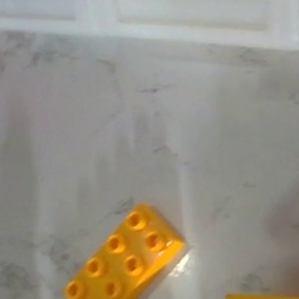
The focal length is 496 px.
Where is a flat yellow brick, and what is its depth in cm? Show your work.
Pixel: (121, 268)
Opposite edges: (100, 247), (143, 290)
Apparent size = √((143 - 100)² + (290 - 247)²) = 61 px
Real size ≈ 3.2 cm
Depth = focal length · real size / apparent size = 496 · 3.2 / 61 = 26.0 cm
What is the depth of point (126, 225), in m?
0.25
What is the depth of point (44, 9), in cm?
29.9
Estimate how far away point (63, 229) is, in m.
0.28
